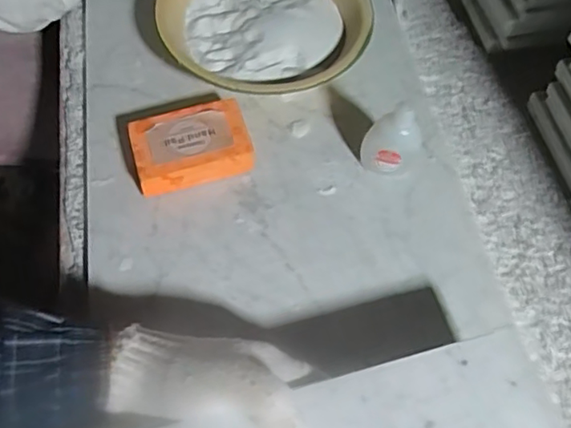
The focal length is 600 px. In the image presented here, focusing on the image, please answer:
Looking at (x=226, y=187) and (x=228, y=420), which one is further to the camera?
(x=226, y=187)

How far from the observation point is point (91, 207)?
47.4cm

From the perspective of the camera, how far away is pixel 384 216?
48.4 cm

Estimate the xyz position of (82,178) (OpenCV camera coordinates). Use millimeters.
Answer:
(-169, -30, 492)

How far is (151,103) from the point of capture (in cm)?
51.8

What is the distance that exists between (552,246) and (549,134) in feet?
0.345

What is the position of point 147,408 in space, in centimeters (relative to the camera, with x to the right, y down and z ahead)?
(-8.0, 11.2, 35.3)

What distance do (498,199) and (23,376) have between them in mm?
381

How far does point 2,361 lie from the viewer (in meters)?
0.324

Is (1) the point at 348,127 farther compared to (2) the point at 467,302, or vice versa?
(1) the point at 348,127

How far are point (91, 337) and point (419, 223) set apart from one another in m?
0.266

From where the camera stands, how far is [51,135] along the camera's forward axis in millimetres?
655

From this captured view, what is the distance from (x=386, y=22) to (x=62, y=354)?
0.429m

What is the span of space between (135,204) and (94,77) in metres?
0.141

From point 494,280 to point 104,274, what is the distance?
0.294 m

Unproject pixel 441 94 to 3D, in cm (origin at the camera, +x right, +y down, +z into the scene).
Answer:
(14.5, -11.2, 55.8)

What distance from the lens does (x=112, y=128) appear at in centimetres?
50.0

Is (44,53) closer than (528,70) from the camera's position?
No

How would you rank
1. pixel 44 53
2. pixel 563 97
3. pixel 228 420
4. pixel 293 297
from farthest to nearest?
pixel 44 53 → pixel 563 97 → pixel 293 297 → pixel 228 420

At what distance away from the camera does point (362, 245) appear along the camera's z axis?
47.0cm

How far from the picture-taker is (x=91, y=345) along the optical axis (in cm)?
34.8

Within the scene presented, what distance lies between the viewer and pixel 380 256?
18.45 inches

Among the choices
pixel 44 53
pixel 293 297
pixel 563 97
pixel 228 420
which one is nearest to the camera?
pixel 228 420
